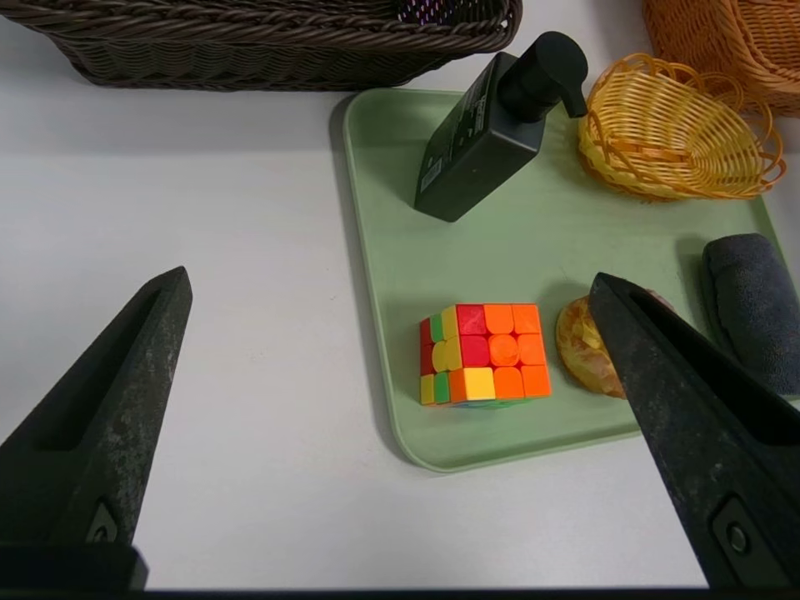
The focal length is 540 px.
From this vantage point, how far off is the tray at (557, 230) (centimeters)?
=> 41.0 centimeters.
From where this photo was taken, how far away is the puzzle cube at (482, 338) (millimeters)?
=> 304 millimeters.
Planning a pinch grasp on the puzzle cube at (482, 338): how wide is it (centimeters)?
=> 7.3 centimeters.
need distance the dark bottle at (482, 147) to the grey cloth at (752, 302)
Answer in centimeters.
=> 25.8 centimeters.
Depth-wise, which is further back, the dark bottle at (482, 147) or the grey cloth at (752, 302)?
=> The grey cloth.
